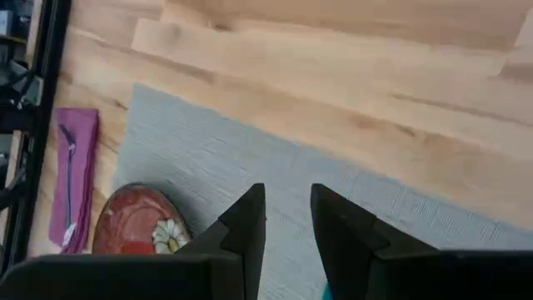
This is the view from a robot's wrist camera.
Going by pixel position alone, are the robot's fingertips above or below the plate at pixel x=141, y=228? Above
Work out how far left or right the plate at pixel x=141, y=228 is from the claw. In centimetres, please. 16 centimeters to the left
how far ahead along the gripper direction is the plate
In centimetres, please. Approximately 18 centimeters
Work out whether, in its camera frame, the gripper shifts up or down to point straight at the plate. Down
